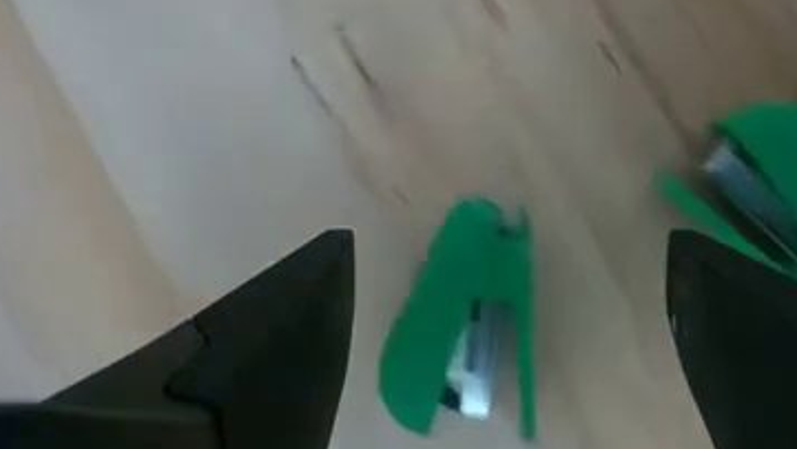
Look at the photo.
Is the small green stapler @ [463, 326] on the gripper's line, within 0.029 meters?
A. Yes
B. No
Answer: A
